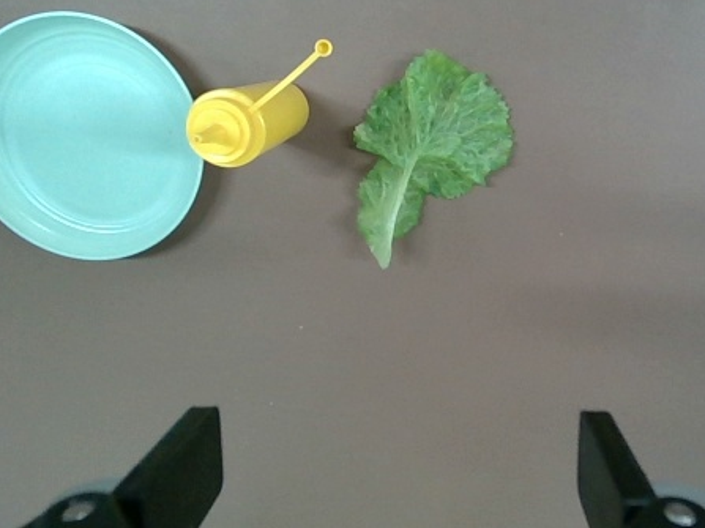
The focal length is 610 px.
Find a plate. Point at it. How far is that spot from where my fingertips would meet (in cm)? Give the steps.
Where the fingertips would meet: pixel (405, 424), depth ~ 16.4 cm
Plate: pixel (71, 106), depth ~ 49.5 cm
Forward = object depth - fingertip depth = 49.5 - 16.4 = 33.1 cm
Right of the fingertips ~ -29.5 cm
Down from the fingertips ~ -13.9 cm
Straight-line distance = sqrt(forward**2 + right**2 + down**2) = sqrt(33.1**2 + (-29.5)**2 + (-13.9)**2) = 46.5 cm
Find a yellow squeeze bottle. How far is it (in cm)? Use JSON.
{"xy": [232, 122], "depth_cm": 35.1}
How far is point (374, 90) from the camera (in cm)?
49.8
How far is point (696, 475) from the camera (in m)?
0.577
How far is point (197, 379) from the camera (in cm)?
55.9
